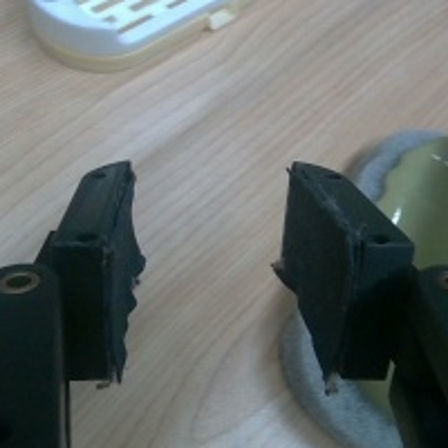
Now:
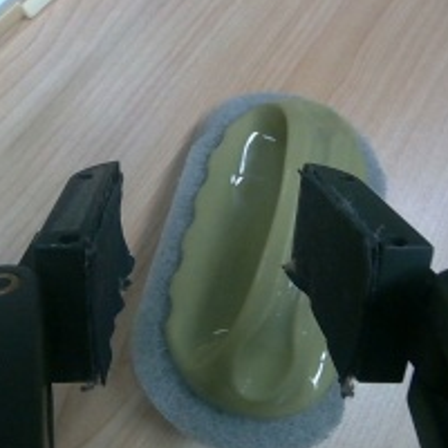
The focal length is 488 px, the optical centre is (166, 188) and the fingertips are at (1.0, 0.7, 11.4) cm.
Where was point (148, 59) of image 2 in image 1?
[316, 87]
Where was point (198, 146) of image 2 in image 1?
[373, 165]
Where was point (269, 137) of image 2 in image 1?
out of view
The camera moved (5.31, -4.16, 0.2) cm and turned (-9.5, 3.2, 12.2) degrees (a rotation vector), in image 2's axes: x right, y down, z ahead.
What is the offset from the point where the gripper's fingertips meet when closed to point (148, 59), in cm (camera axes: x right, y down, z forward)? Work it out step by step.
Same point in image 1: (316, 87)
Lens distortion: small
Without the rotation = (316, 87) rotated by (9.5, -3.2, -12.2) degrees = (260, -27)
Shift in x = 260 - 148 = 112 px
Pixels from centre = 260 - 166 = 94 px
Depth = (focal length * move right - pixels from centre * move ahead) / shift = (488 * 5.31 - 94 * 0.2) / 112 = (2591.28 - 18.8) / 112 = 2572.48 / 112 = 23.0 cm
Right of the camera = (x - centre x) * depth / focal length = (148 - 166) * 23.0 / 488 = -0.8 cm
Down from the camera = (y - centre y) * depth / focal length = (59 - 188) * 23.0 / 488 = -6.1 cm
From the fingertips = (right, down, depth) - fingertips = (-0.8, -6.1, 23.0) - (1.0, 0.7, 11.4) = (-1.8, -6.8, 11.6) cm
Would the fingertips close on that exact spot? no
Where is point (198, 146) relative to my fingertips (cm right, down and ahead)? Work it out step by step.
Same point in image 1: (373, 165)
Lens distortion: small
Without the rotation = (373, 165) rotated by (9.5, -3.2, -12.2) degrees = (329, 43)
Shift in x = 329 - 198 = 131 px
Pixels from centre = 329 - 166 = 163 px
Depth = (focal length * move right - pixels from centre * move ahead) / shift = (488 * 5.31 - 163 * 0.2) / 131 = (2591.28 - 32.6) / 131 = 2558.68 / 131 = 19.5 cm
Right of the camera = (x - centre x) * depth / focal length = (198 - 166) * 19.5 / 488 = 1.3 cm
Down from the camera = (y - centre y) * depth / focal length = (146 - 188) * 19.5 / 488 = -1.7 cm
From the fingertips = (right, down, depth) - fingertips = (1.3, -1.7, 19.5) - (1.0, 0.7, 11.4) = (0.3, -2.4, 8.1) cm
Would the fingertips close on that exact spot? no
